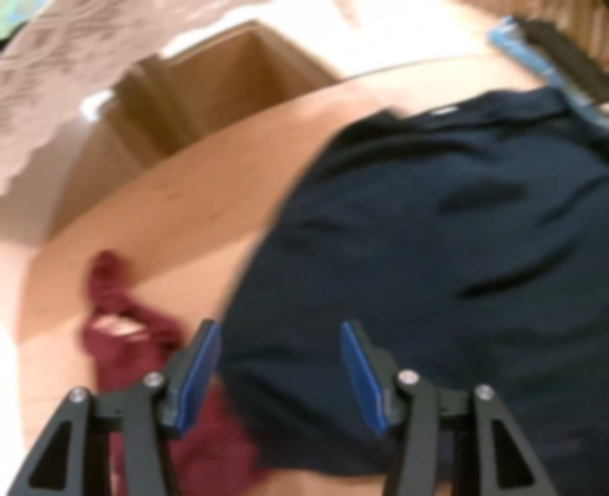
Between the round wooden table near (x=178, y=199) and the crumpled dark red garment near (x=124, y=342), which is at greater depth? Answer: The round wooden table.
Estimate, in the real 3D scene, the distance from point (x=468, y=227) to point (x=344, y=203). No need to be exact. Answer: ~12 centimeters.
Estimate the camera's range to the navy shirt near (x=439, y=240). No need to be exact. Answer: ~22 centimeters.
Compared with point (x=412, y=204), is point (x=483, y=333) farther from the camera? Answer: No.
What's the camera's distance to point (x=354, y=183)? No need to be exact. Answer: ~25 centimeters.
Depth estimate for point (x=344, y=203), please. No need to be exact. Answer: ~24 centimeters.
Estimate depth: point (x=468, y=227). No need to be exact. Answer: ~22 centimeters.
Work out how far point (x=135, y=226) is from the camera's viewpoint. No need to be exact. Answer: ~33 centimeters.
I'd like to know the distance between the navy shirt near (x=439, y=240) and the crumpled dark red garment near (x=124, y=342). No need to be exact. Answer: ~30 centimeters.
